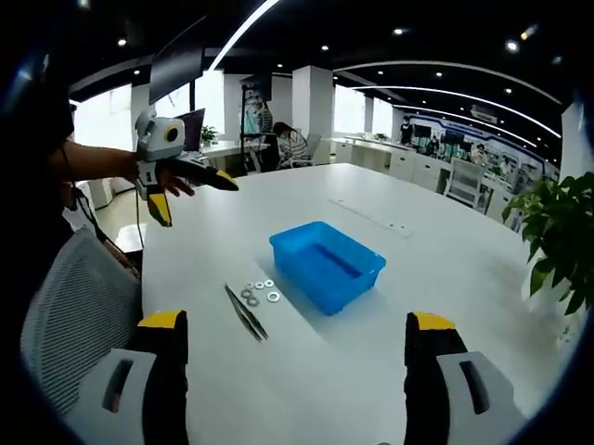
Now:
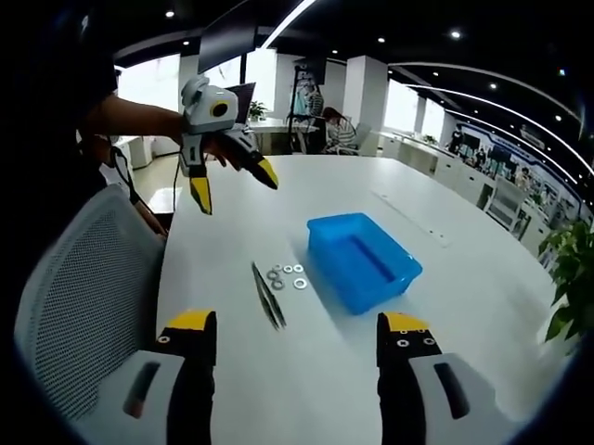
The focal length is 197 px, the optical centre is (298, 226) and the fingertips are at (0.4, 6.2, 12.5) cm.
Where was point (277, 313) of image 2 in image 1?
[258, 327]
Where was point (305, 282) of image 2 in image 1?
[278, 294]
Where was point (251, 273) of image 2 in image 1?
[226, 294]
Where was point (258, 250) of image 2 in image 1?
[228, 273]
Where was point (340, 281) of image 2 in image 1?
[309, 287]
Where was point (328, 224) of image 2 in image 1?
[289, 237]
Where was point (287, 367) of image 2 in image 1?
[277, 374]
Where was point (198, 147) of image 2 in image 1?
[153, 172]
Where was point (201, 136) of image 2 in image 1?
[156, 163]
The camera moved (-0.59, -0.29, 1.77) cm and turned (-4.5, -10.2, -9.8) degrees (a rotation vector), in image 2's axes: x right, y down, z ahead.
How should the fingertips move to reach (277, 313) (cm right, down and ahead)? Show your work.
Same point in image 1: (258, 327)
Lens distortion: too large to triangulate
Depth by eye ≈ 23.3 cm
Right of the camera ≈ -2.6 cm
Down from the camera ≈ 11.1 cm
Offset = (right, down, depth) - fingertips = (-2.6, 11.1, 23.3) - (0.4, 6.2, 12.5) = (-3.0, 4.9, 10.8) cm
Would closing now pinch that exact spot? no
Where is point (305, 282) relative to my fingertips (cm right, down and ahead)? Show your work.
Same point in image 1: (278, 294)
Lens distortion: small
Corrected for the turn = (278, 294) rotated by (4.5, 10.2, 9.8) degrees = (303, 275)
Disparity in y = 275 - 282 = -7 px, too small to triangulate
Depth by eye ≈ 27.9 cm
Right of the camera ≈ 1.1 cm
Down from the camera ≈ 8.1 cm
Offset = (right, down, depth) - fingertips = (1.1, 8.1, 27.9) - (0.4, 6.2, 12.5) = (0.7, 1.9, 15.4) cm
Would closing now pinch that exact spot? no
